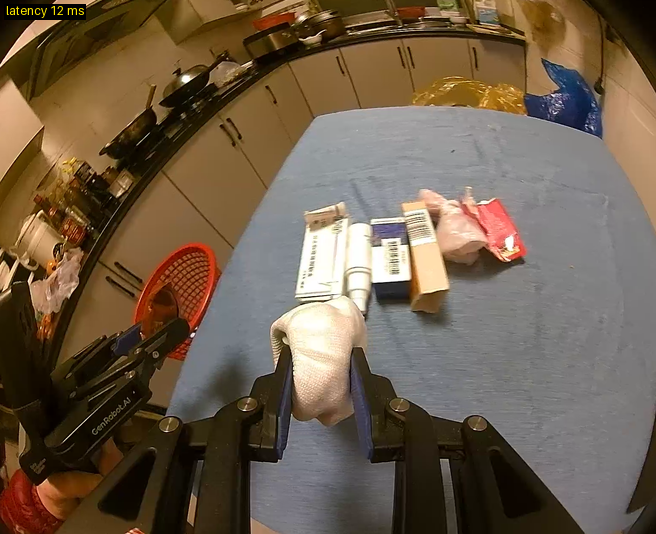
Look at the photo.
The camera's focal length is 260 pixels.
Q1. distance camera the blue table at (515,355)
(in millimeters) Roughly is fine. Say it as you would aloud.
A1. one hundred eighty-one millimetres

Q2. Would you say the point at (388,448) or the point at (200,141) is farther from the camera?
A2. the point at (200,141)

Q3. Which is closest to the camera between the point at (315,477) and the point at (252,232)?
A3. the point at (315,477)

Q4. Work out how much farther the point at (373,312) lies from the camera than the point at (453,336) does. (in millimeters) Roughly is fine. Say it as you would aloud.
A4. thirty-nine millimetres

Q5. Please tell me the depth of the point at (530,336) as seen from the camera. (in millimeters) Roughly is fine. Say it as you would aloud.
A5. one hundred eighty-four millimetres

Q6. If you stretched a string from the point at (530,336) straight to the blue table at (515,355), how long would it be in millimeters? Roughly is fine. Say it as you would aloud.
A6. twenty-six millimetres

